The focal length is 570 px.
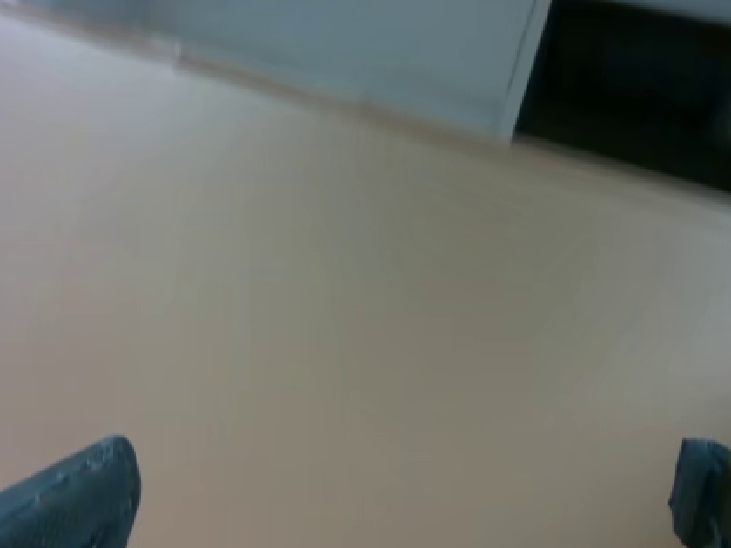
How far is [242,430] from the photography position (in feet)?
2.550

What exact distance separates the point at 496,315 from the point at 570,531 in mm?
286

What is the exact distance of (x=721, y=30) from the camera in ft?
5.269

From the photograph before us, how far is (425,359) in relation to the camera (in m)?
0.748

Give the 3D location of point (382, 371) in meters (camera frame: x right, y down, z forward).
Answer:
(0.024, 0.129, 0.755)

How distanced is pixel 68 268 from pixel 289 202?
0.330 m

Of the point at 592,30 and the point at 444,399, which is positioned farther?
the point at 592,30

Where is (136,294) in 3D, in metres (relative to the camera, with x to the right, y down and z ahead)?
(-0.316, 0.029, 0.817)

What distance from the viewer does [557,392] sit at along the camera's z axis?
71.7 centimetres

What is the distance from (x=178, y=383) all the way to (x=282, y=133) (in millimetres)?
375

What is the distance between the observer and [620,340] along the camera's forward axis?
711mm

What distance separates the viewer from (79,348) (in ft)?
2.703

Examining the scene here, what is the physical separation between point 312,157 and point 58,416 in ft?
1.647

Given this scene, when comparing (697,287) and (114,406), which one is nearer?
(697,287)

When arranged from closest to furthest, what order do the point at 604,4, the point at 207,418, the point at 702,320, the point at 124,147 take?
the point at 702,320 → the point at 207,418 → the point at 124,147 → the point at 604,4

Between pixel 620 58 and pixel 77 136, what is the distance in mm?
1516

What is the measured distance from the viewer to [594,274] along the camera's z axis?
72.4 centimetres

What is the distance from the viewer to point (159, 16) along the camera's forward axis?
195.5cm

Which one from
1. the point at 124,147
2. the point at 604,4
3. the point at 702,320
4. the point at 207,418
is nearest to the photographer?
the point at 702,320

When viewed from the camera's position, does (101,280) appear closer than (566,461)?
No

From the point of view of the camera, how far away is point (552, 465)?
709mm

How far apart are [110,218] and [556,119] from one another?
1.322 m

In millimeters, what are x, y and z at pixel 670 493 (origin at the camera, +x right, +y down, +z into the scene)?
(385, 277, 683)
